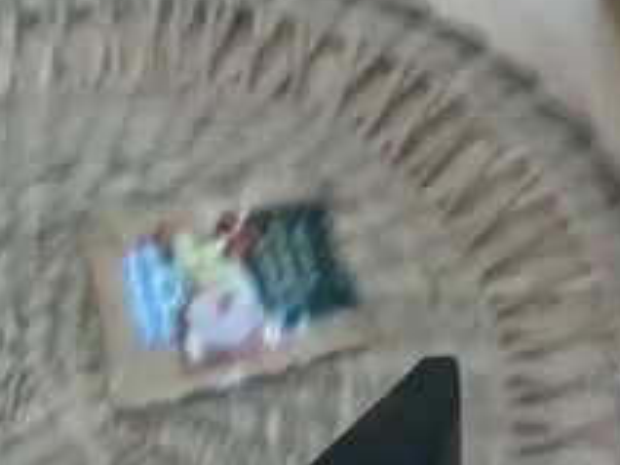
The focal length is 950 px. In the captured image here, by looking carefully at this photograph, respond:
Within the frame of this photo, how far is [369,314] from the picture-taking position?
0.962 ft

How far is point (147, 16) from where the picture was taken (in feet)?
1.20

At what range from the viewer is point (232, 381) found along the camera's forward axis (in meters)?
0.28

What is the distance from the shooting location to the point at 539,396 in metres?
0.28

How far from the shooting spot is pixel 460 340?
287mm

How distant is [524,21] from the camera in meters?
0.36

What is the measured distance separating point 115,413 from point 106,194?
7.7 centimetres

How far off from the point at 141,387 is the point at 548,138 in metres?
0.16

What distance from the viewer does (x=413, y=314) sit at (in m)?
0.29

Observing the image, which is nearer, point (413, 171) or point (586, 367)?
point (586, 367)

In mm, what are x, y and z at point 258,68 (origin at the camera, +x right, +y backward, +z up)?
(-17, -349, 59)

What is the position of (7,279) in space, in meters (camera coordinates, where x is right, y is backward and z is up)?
(-0.091, -0.310, -0.014)

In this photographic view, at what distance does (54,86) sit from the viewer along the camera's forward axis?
351 millimetres

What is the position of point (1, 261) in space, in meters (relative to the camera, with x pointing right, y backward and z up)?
(-0.094, -0.313, -0.009)

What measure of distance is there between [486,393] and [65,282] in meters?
0.13

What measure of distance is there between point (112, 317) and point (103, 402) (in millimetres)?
26

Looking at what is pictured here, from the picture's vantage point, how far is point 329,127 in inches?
13.18

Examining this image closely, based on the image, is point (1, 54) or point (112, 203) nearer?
point (112, 203)

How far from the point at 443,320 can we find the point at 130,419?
0.313 feet

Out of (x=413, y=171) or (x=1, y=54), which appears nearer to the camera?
(x=413, y=171)

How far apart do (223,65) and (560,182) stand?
12.8cm

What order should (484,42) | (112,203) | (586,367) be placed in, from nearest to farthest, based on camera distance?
(586,367) < (112,203) < (484,42)

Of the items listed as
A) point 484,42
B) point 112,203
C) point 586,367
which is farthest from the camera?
point 484,42
